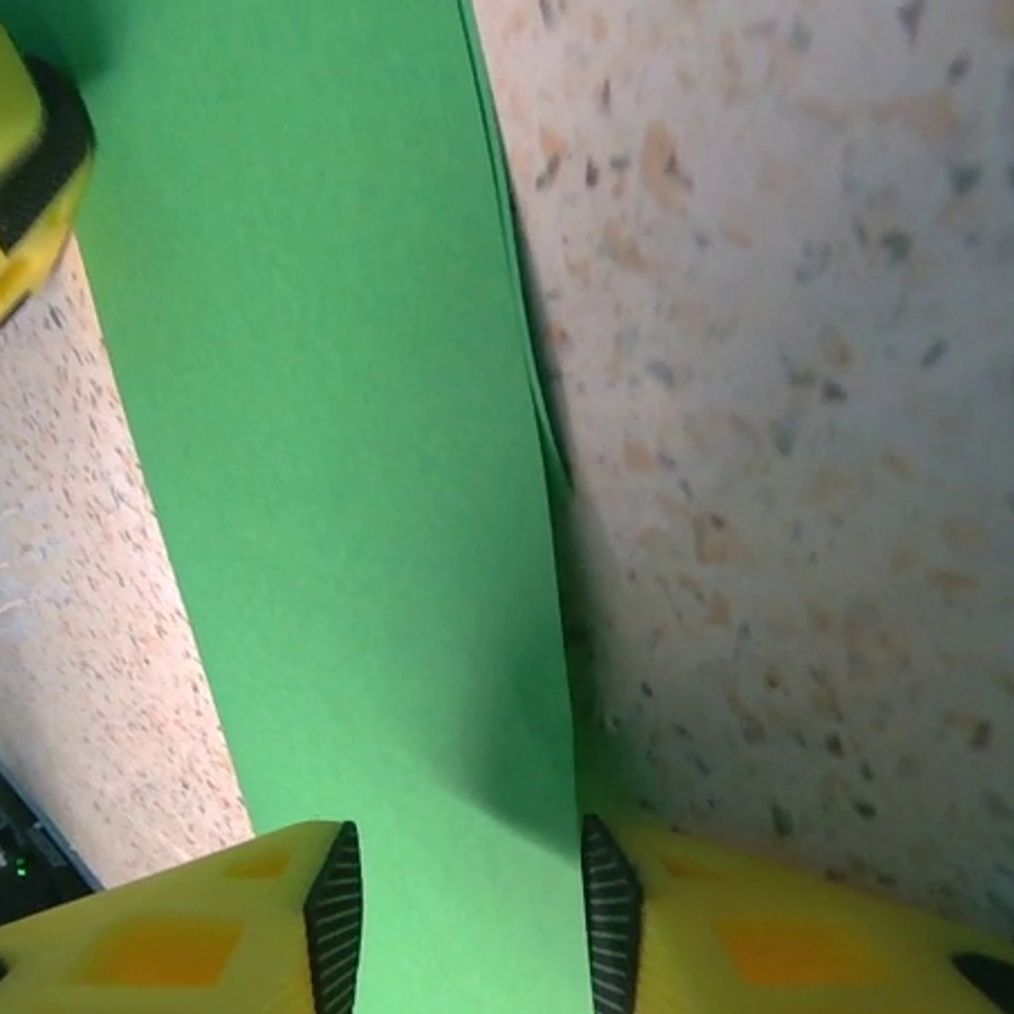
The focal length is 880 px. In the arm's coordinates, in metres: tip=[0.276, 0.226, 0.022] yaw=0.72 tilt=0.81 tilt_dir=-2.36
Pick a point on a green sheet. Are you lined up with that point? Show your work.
Green sheet: at (299, 245)
Where the gripper would land if lowered vertically: (562, 791)
Offset right in the image ≈ -0.042 m
Offset up in the image ≈ 0.055 m
Image right, in the arm's axes = (cos(yaw), sin(yaw)) = (cos(0.72), sin(0.72)) = (0.752, 0.659)
Image up, in the arm's axes = (-sin(yaw), cos(yaw)) = (-0.659, 0.752)
Move = offset right * image right + offset up * image up = -0.042 * (0.752, 0.659) + 0.055 * (-0.659, 0.752) = (-0.068, 0.014) m
New position = tip + move = (0.276, 0.226) + (-0.068, 0.014) = (0.208, 0.240) m
Length of the move = sqrt((-0.068)^2 + 0.014^2) = 0.069 m
Lined up (within 0.02 m)? 0.069 >= 0.02, so no
